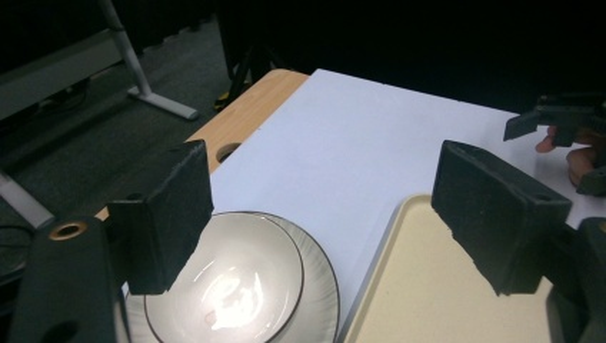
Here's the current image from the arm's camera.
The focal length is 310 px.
Along the viewing direction, how far away is the bowl at <229, 285>, in centimetres?
Answer:
27.8 centimetres.
need distance the bowl at <229, 285> to the plate at <318, 285>
(in centimetres)
Answer:
8.0 centimetres.
Please report the distance between the lens and the point at <196, 75>. (in centimetres)
Answer:
197.9 centimetres.
Quick check: how far is the point at <299, 169> from the point at <196, 75>, in centimetres?
Answer:
181.8 centimetres.
How much farther into the scene does the point at <472, 125> lie than the plate at <318, 285>, in centimetres?
Answer:
17.8 centimetres.
